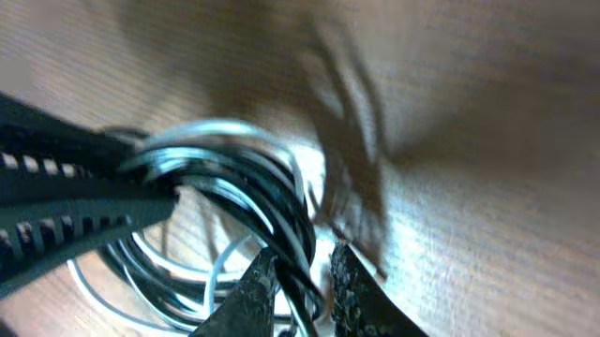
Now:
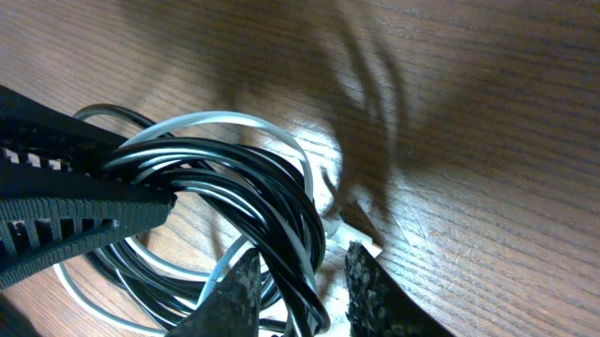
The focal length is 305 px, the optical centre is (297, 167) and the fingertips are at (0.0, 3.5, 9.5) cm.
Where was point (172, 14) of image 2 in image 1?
[172, 47]
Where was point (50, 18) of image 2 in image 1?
[55, 44]
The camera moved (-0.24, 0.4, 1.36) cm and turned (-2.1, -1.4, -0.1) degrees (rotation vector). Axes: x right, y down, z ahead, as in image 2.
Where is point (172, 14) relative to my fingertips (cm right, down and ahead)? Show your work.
Same point in image 1: (172, 47)
Lens distortion: small
Corrected for the turn = (172, 47) rotated by (2.1, 1.4, 0.1) degrees = (179, 35)
Parallax in y = 35 - 14 = 21 px
Pixels from centre = 35 - 167 = -132 px
Depth = (focal length × move down - pixels from centre × move ahead) / parallax = (305 × 0.4 - (-132) × 1.36) / 21 = (122 - (-179.52)) / 21 = 301.52 / 21 = 14.4 cm
Right of the camera = (x - centre x) × depth / focal length = (172 - 297) × 14.4 / 305 = -5.9 cm
Down from the camera = (y - centre y) × depth / focal length = (14 - 167) × 14.4 / 305 = -7.2 cm
Offset = (right, down, depth) - fingertips = (-5.9, -7.2, 14.4) - (0.0, 3.5, 9.5) = (-5.9, -10.7, 4.9) cm
Would closing now pinch that exact spot? no
